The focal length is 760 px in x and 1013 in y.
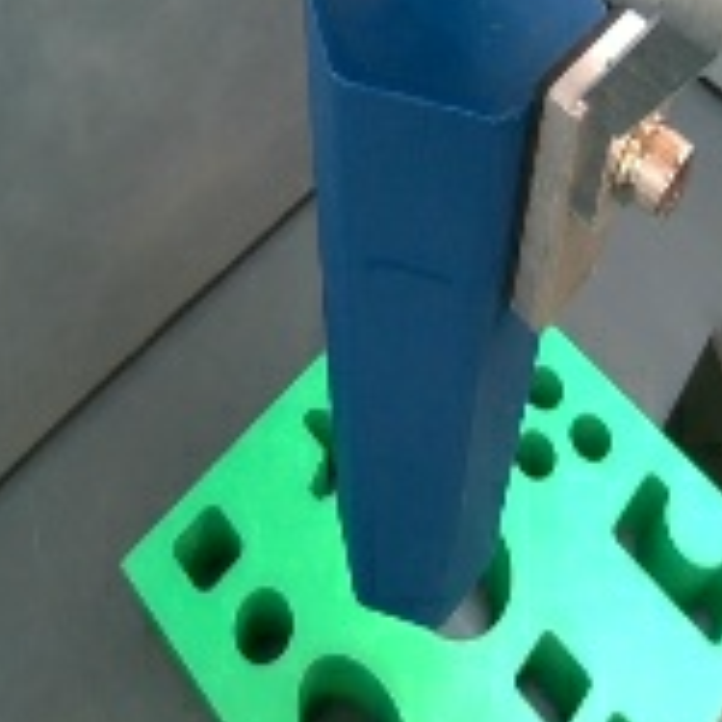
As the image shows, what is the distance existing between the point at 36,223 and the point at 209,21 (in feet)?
0.46

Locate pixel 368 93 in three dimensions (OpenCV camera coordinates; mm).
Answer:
(1, -31, 115)

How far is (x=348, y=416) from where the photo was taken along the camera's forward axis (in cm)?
17.2

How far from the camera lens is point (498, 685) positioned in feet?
1.09

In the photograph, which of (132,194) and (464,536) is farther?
(132,194)

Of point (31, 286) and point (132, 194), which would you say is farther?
point (132, 194)

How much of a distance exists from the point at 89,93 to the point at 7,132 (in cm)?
4.7

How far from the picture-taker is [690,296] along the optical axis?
491 mm

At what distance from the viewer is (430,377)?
0.500 ft

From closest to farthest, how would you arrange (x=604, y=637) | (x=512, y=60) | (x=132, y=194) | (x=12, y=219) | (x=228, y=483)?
1. (x=512, y=60)
2. (x=604, y=637)
3. (x=228, y=483)
4. (x=12, y=219)
5. (x=132, y=194)

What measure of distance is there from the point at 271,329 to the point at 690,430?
10.01 inches

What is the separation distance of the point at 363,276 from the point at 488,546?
0.11 meters

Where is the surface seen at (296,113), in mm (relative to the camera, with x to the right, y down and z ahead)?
(-43, -124, 503)

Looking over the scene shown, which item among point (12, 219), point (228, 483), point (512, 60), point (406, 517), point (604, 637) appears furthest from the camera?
point (12, 219)

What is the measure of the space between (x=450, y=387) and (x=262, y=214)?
1.178ft

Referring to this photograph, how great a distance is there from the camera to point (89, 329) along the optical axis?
0.44 metres

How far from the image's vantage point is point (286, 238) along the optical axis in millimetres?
505

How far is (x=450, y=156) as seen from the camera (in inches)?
4.62

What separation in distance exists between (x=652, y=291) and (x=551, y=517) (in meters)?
0.18

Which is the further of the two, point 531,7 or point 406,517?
point 406,517

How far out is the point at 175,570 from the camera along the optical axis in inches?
13.92

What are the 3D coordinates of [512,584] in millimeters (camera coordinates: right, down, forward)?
(72, 80, 356)

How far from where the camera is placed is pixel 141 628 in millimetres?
392
